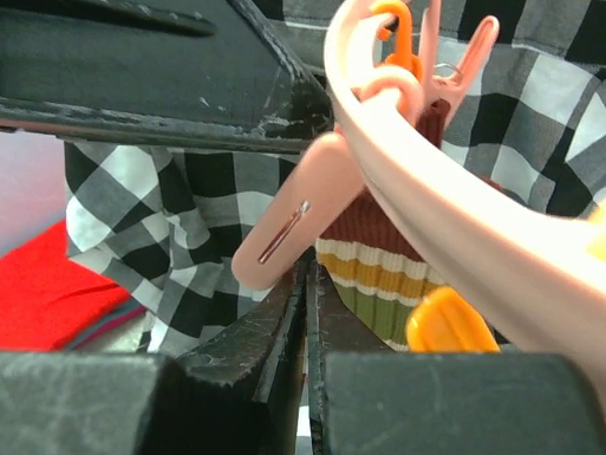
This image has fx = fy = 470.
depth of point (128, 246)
Point (128, 246) sits about 0.426 m away.
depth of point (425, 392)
Point (425, 392) sits about 0.032 m away.
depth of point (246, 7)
Point (246, 7) sits about 0.100 m away.
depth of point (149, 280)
Point (149, 280) sits about 0.450 m away.
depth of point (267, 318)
Point (267, 318) sits about 0.098 m away.
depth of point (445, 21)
Point (445, 21) sits about 0.297 m away.
